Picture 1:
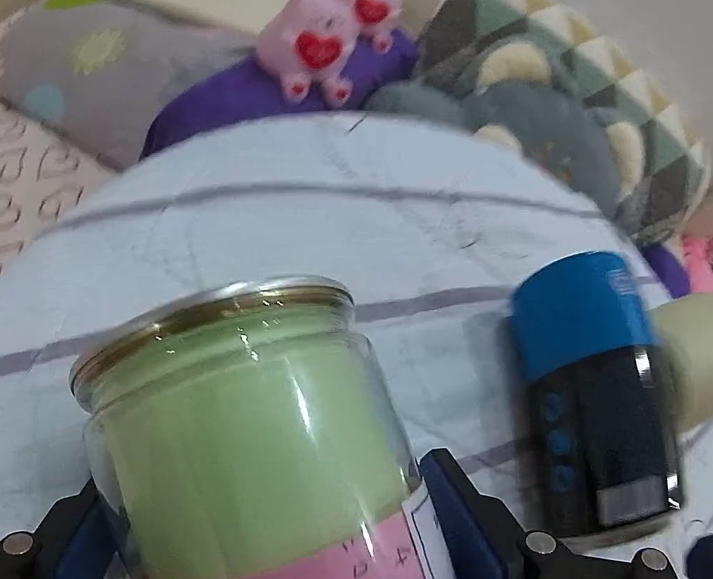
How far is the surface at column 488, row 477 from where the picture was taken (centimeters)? 15.3
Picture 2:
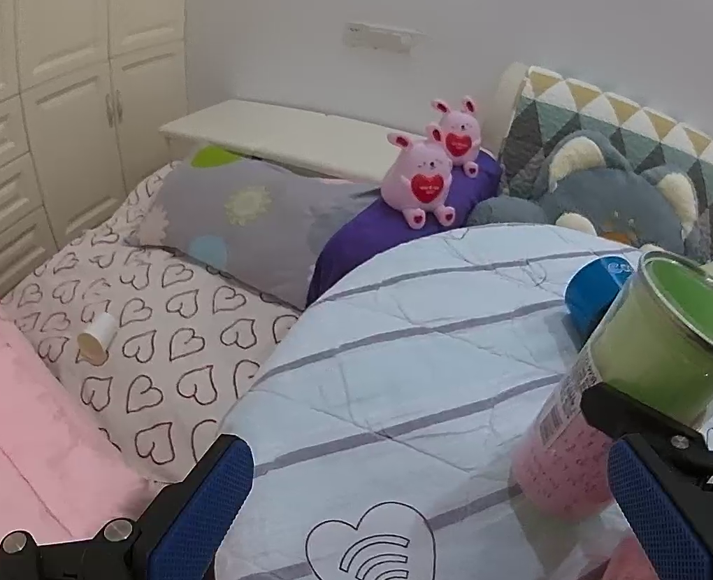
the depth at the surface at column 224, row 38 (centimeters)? 144.3
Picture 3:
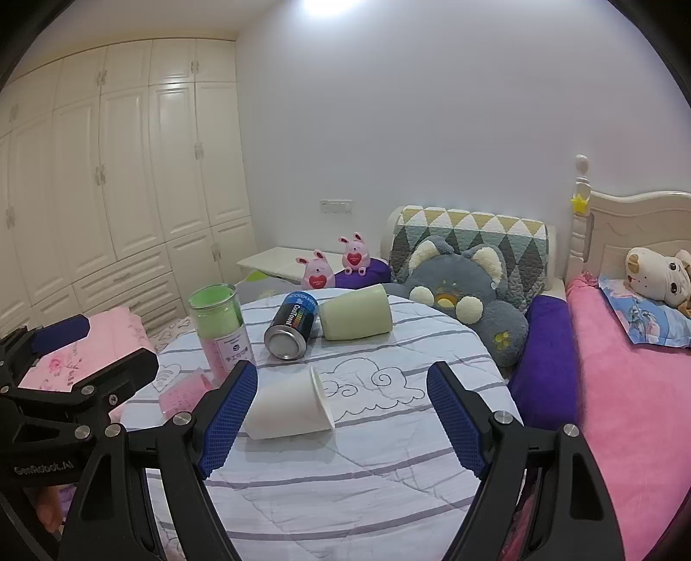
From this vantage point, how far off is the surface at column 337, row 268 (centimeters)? 139.6
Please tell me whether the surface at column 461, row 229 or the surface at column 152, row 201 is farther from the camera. surface at column 152, row 201
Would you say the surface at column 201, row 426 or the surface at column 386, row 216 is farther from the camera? surface at column 386, row 216
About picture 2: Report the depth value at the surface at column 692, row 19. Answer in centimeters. 68.4
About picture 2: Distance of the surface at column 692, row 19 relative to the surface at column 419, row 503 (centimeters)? 123.9
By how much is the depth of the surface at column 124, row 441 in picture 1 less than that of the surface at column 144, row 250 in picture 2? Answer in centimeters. 99.4
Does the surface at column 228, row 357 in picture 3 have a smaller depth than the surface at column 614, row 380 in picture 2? No
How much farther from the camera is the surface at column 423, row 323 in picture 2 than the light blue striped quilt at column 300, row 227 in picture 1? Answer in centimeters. 13.0
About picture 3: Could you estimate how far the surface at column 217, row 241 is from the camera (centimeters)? 188.3
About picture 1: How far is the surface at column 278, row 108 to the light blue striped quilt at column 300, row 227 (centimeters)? 33.5
